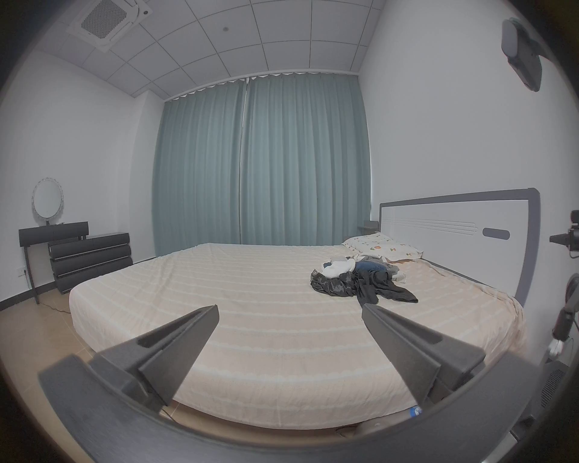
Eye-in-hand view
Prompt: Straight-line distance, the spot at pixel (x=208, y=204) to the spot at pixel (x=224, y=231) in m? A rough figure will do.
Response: Approx. 0.4 metres

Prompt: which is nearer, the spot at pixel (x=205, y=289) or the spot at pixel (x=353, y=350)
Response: The spot at pixel (x=353, y=350)

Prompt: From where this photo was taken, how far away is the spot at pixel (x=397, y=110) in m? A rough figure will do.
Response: Approx. 1.0 metres

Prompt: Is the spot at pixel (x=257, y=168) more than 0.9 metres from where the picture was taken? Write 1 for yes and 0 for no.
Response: 1

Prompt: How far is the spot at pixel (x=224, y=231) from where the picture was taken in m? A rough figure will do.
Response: Approx. 2.0 metres

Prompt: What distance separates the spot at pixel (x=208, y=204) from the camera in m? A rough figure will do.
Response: Approx. 2.0 metres

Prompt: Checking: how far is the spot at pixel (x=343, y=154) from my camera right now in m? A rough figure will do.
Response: Approx. 1.8 metres

